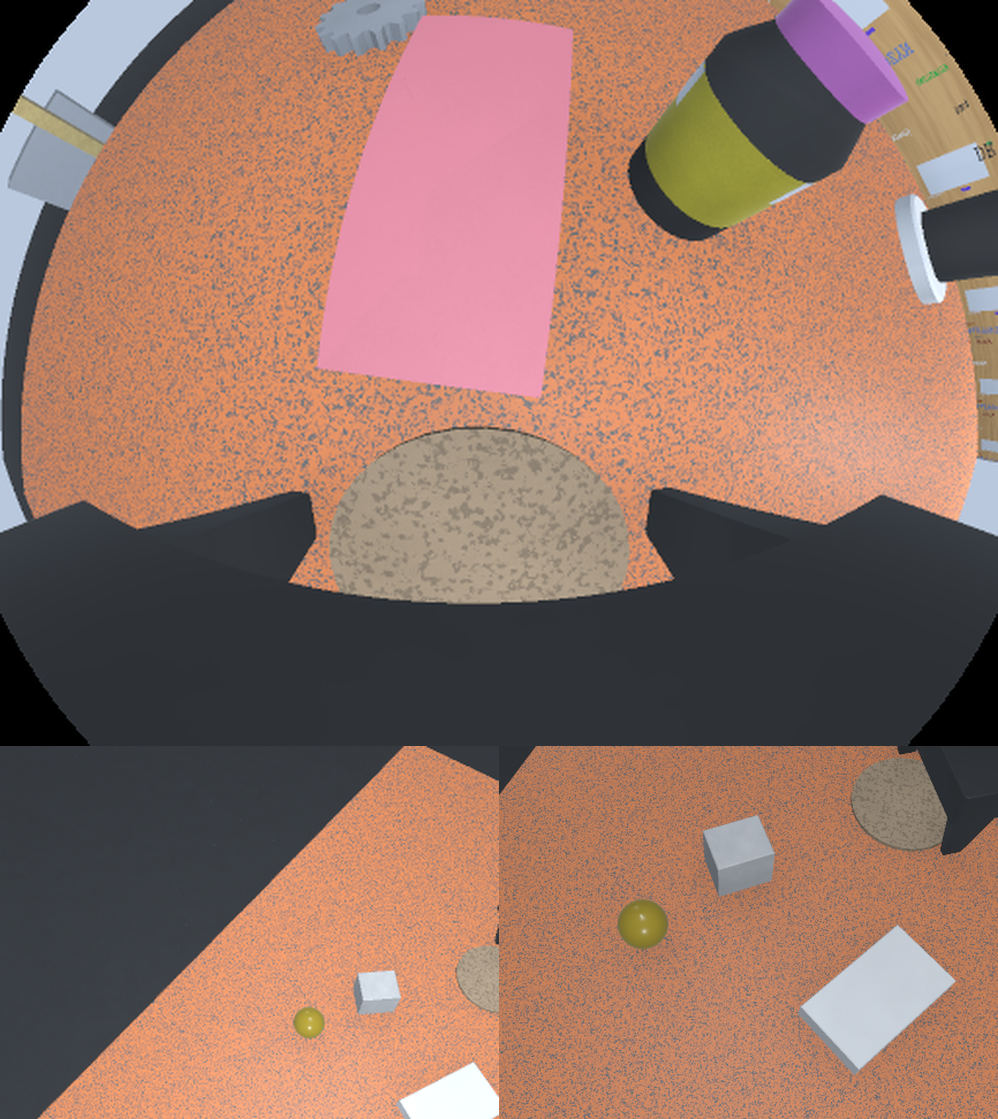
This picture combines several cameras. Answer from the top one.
Looking at this photo, what's the depth of the bottle located at (751,132) in centimeters? Roughly is fine. -> 5 centimeters
If I'm looking through this camera, how far away is the gear located at (371,26) in centimeters? Roughly is fine. -> 8 centimeters
The gear located at (371,26) to the bottle located at (751,132), how far in centimeters? Roughly is fine. -> 14 centimeters
How far is the coaster located at (479,523) from me, looking through this camera in centimeters? Roughly is fine. -> 10 centimeters
Can you tell me which is farther away, the block located at (456,213) or the surface at (597,566)? -> the surface at (597,566)
